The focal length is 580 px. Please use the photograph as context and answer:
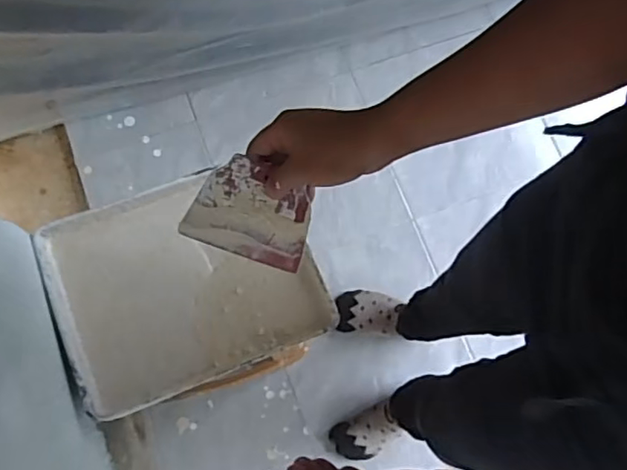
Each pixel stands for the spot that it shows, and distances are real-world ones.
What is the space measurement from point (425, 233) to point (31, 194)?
2.940 feet

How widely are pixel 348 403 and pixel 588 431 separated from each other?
2.473ft

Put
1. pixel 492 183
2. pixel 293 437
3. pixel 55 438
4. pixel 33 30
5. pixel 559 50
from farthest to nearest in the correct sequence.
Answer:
pixel 492 183
pixel 293 437
pixel 33 30
pixel 55 438
pixel 559 50

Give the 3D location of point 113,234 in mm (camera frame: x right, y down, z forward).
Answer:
(-290, -1, 816)

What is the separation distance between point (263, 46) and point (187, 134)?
27.9 centimetres

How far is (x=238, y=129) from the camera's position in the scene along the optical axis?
1.330m

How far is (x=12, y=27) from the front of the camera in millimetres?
718

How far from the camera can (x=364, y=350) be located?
125.5cm

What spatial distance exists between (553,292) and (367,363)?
0.725m

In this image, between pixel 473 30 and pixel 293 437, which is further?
pixel 473 30

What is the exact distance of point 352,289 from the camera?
4.216ft

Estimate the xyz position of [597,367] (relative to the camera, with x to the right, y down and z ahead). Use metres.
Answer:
(0.221, 0.104, 0.485)

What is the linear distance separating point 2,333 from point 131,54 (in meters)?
0.596

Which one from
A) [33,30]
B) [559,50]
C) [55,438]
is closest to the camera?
[559,50]

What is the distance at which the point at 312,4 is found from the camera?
104.5 cm

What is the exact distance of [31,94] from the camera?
97.2cm

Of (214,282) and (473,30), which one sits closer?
(214,282)

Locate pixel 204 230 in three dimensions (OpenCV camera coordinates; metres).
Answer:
(-0.107, -0.004, 0.560)

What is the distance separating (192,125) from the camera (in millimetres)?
1305

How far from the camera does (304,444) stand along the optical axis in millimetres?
1221

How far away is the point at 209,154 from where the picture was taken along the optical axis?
1316 mm

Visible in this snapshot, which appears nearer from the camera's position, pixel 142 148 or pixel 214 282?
pixel 214 282

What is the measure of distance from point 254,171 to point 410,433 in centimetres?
81.6
